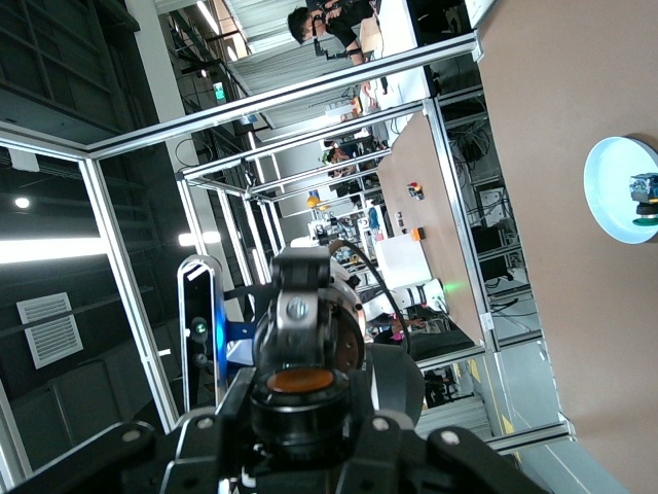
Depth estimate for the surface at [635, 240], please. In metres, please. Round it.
Approx. 0.66m
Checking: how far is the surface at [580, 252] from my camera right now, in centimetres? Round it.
Approx. 87cm
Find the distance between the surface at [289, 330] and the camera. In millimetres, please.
Approx. 210mm
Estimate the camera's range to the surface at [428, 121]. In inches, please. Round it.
Approx. 71in
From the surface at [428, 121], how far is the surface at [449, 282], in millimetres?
Approx. 887mm
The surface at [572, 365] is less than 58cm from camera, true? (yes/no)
No
